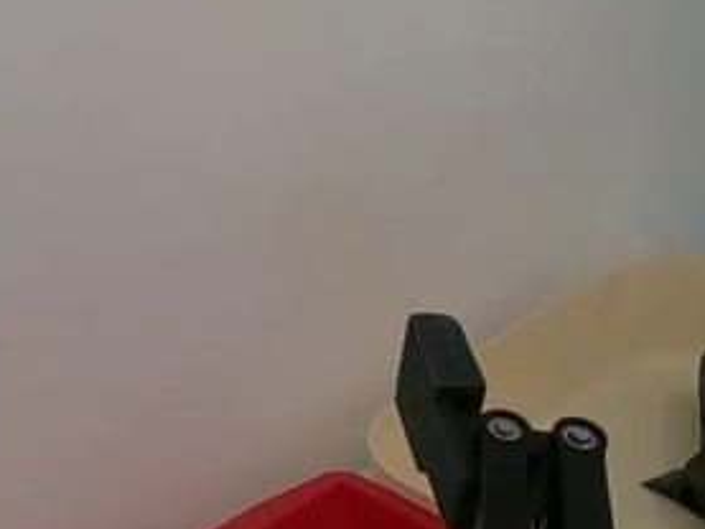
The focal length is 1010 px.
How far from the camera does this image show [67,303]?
1.472 ft

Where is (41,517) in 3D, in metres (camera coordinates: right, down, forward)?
(-0.148, 0.122, 0.465)

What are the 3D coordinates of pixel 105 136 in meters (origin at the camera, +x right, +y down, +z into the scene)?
(-0.111, -0.058, 0.444)

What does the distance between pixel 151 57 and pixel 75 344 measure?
0.138 metres

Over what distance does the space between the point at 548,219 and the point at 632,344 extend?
0.102 meters

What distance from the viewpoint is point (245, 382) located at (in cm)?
54.8

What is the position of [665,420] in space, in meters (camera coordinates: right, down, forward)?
(0.193, 0.098, 0.669)

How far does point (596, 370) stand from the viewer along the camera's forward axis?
707 mm

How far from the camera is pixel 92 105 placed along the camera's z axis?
0.435 m

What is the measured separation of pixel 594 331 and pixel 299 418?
0.734ft

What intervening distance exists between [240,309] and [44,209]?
0.449 feet

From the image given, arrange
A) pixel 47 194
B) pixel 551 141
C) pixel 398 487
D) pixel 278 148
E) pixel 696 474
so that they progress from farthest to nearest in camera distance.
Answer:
pixel 551 141 → pixel 696 474 → pixel 278 148 → pixel 398 487 → pixel 47 194

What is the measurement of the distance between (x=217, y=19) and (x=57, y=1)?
90mm

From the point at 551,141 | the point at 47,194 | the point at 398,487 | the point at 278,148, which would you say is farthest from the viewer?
the point at 551,141

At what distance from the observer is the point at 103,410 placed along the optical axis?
1.570 ft

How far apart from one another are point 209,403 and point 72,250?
12.9cm

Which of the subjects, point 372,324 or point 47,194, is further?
point 372,324

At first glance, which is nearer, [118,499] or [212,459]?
[118,499]

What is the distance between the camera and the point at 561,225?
752 millimetres

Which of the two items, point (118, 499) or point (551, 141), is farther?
point (551, 141)

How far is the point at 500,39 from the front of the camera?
64.8 centimetres

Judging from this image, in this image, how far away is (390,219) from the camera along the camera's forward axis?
608 mm

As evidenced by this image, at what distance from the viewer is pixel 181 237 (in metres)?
0.491
